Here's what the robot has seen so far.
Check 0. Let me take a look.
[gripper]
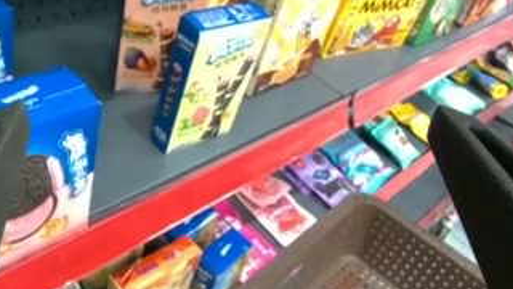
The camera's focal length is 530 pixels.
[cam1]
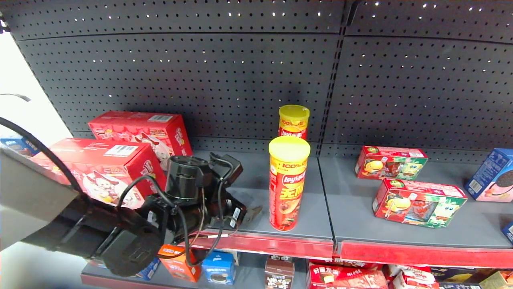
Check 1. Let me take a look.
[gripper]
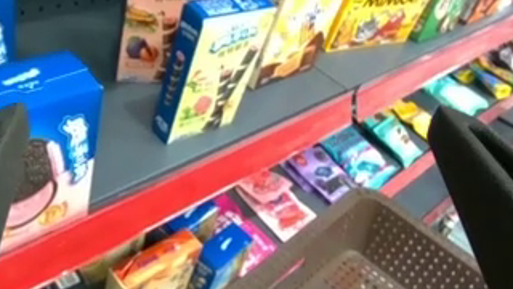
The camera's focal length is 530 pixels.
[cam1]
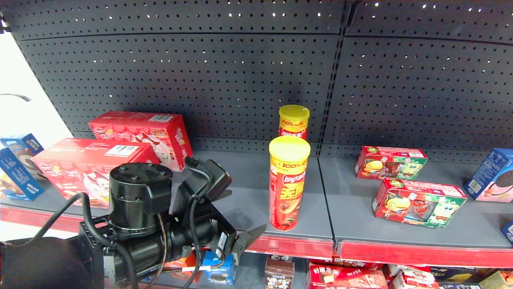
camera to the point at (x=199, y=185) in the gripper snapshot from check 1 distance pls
54.9 cm
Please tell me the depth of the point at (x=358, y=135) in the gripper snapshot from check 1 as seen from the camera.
139.6 cm
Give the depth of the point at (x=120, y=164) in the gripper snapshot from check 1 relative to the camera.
49.8 cm
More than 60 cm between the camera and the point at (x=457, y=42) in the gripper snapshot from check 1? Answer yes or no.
Yes
